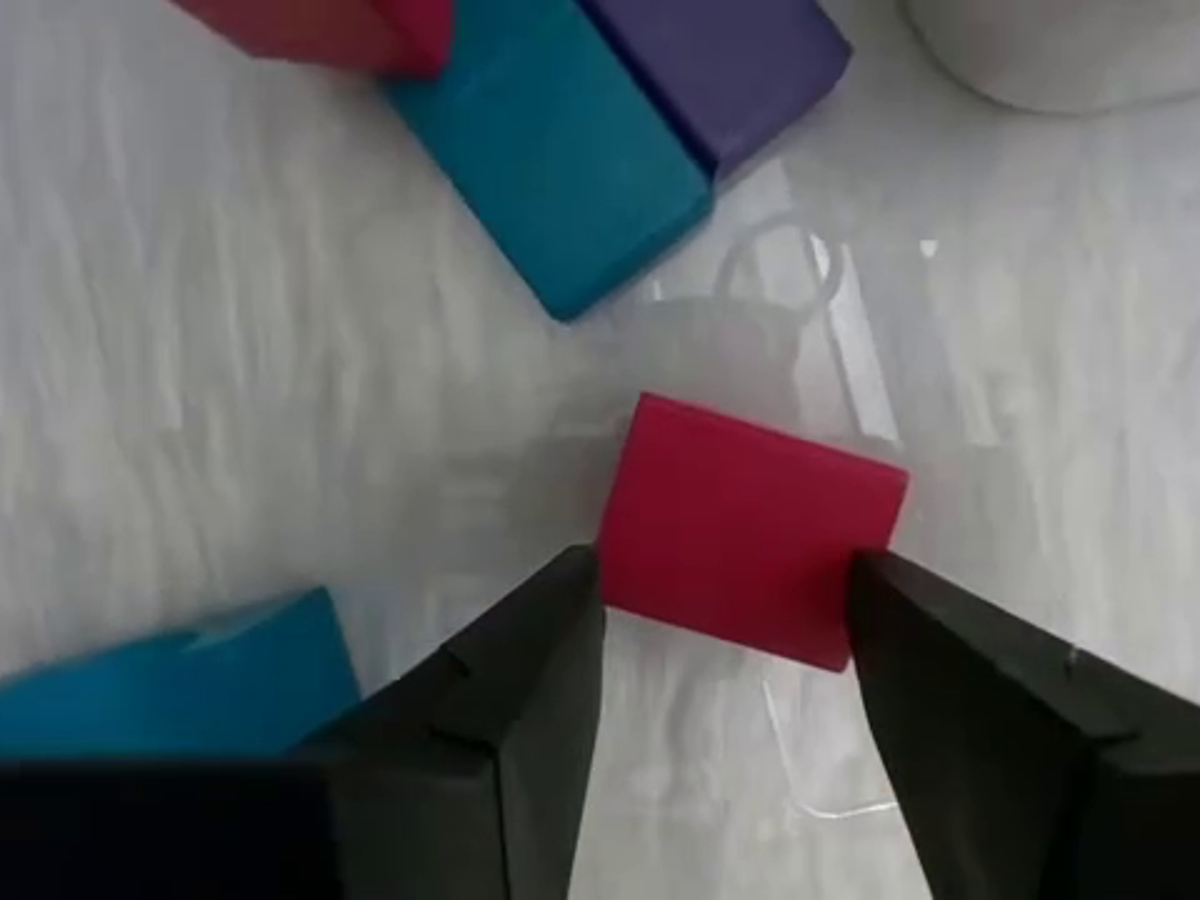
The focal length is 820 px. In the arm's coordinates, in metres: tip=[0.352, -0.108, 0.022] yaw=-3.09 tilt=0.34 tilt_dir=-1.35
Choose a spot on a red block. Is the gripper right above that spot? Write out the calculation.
Red block: pixel (748, 528)
Going straight down, the gripper lands at: (715, 588)
Offset right in the picture ≈ 0.004 m
Offset up in the picture ≈ 0.008 m
Picture right, in the arm's axes = (cos(yaw), sin(yaw)) = (cos(-3.09), sin(-3.09)) = (-0.999, -0.052)
Picture up, in the arm's axes = (-sin(yaw), cos(yaw)) = (0.052, -0.999)
Move = offset right × picture right + offset up × picture up = 0.004 × (-0.999, -0.052) + 0.008 × (0.052, -0.999) = (-0.004, -0.008) m
Target = tip + move = (0.352, -0.108) + (-0.004, -0.008) = (0.348, -0.116) m
Distance to move = √((-0.004)² + (-0.008)²) = 0.009 m
Lined up (within 0.02 m)? 0.009 < 0.02, so yes
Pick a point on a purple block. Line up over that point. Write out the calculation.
Purple block: pixel (716, 56)
Going straight down, the gripper lands at: (715, 588)
Offset right in the picture ≈ 0.000 m
Offset up in the picture ≈ 0.073 m
Picture right, in the arm's axes = (cos(yaw), sin(yaw)) = (cos(-3.09), sin(-3.09)) = (-0.999, -0.052)
Picture up, in the arm's axes = (-sin(yaw), cos(yaw)) = (0.052, -0.999)
Move = offset right × picture right + offset up × picture up = 0.000 × (-0.999, -0.052) + 0.073 × (0.052, -0.999) = (0.004, -0.073) m
Target = tip + move = (0.352, -0.108) + (0.004, -0.073) = (0.356, -0.181) m
Distance to move = √(0.004² + (-0.073)²) = 0.073 m
Lined up before the move (within 0.02 m)? 0.073 ≥ 0.02, so no
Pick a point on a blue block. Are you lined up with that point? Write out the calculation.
Blue block: pixel (553, 151)
Going straight down, the gripper lands at: (715, 588)
Offset right in the picture ≈ -0.023 m
Offset up in the picture ≈ 0.060 m
Picture right, in the arm's axes = (cos(yaw), sin(yaw)) = (cos(-3.09), sin(-3.09)) = (-0.999, -0.052)
Picture up, in the arm's axes = (-sin(yaw), cos(yaw)) = (0.052, -0.999)
Move = offset right × picture right + offset up × picture up = -0.023 × (-0.999, -0.052) + 0.060 × (0.052, -0.999) = (0.026, -0.059) m
Target = tip + move = (0.352, -0.108) + (0.026, -0.059) = (0.378, -0.167) m
Distance to move = √(0.026² + (-0.059)²) = 0.064 m
Lined up (within 0.02 m)? 0.064 ≥ 0.02, so no
